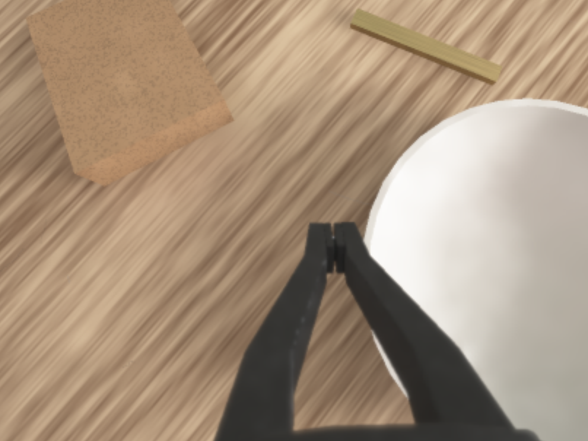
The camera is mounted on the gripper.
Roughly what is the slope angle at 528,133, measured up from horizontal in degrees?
54 degrees
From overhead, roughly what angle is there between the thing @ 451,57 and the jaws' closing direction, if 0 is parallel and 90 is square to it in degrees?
24 degrees
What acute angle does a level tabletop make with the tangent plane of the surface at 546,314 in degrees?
0 degrees
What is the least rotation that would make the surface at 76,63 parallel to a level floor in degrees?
15 degrees
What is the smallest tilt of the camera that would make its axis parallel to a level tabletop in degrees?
83 degrees
